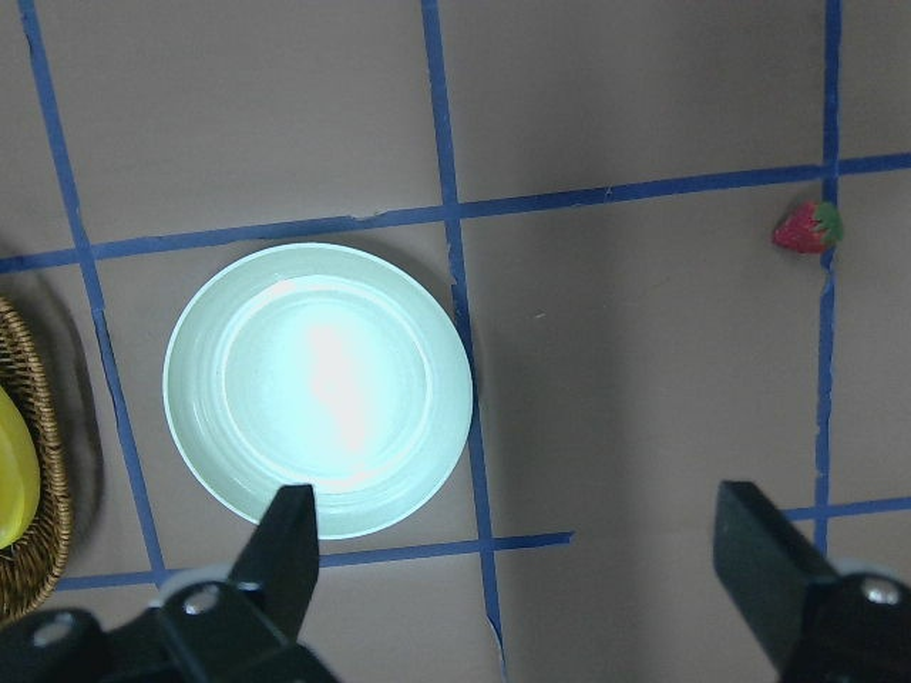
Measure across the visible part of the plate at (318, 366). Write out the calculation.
Actual size ≈ 19.7 cm
Edge pixels: (167, 352), (469, 425)
Size in pixels = √((469 − 167)² + (425 − 352)²) = 311 px
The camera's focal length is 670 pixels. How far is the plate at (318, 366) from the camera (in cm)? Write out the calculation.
Depth = focal length × actual size / size in pixels = 670 × 19.7 / 311 = 42.4 cm
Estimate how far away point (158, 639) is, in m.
0.094
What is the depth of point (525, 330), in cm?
44.0
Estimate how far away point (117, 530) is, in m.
0.475
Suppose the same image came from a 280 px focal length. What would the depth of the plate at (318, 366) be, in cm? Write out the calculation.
Depth = focal length × actual size / size in pixels = 280 × 19.7 / 311 = 17.7 cm
